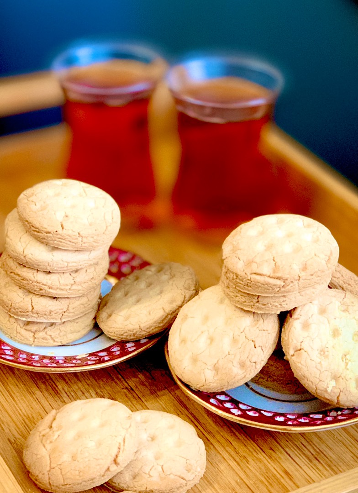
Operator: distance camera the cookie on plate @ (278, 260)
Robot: 0.369 metres
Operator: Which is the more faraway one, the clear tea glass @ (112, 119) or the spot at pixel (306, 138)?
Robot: the spot at pixel (306, 138)
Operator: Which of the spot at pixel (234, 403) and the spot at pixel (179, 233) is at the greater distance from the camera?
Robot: the spot at pixel (179, 233)
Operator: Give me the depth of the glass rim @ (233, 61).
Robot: 0.505 metres
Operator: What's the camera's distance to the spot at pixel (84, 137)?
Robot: 0.490 metres
